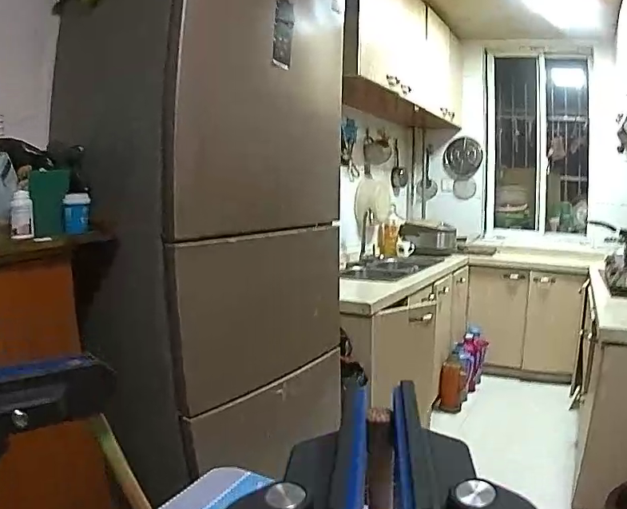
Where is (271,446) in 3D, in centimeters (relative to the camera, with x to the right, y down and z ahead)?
(-11.0, 45.4, 110.9)

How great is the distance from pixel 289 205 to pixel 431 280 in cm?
137.8

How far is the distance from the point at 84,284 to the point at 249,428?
1.736ft

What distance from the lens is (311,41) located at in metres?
1.132

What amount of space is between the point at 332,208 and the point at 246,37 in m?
0.508

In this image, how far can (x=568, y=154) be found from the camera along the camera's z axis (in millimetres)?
3076

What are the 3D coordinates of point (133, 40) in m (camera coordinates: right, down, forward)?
(-0.394, -0.454, 0.928)

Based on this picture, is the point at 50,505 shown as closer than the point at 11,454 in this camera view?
No

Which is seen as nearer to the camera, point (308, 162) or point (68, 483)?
point (68, 483)

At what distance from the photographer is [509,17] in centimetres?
265.2

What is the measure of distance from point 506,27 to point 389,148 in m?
1.167

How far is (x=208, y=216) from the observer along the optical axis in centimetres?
93.1

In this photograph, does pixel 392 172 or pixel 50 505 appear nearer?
pixel 50 505

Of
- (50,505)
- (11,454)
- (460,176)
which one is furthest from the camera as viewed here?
(460,176)

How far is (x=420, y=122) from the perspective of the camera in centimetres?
308.8

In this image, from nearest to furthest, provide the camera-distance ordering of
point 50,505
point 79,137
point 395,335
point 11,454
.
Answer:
point 11,454 < point 50,505 < point 79,137 < point 395,335

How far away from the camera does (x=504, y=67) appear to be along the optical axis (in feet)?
10.420

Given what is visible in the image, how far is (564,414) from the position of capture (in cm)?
234.6

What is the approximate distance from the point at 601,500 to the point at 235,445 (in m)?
1.332

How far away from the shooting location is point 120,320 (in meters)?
1.020

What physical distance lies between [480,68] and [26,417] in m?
3.612

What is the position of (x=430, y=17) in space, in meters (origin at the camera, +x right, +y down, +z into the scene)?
(0.636, -1.393, 2.564)

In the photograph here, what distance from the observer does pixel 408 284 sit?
2116 millimetres
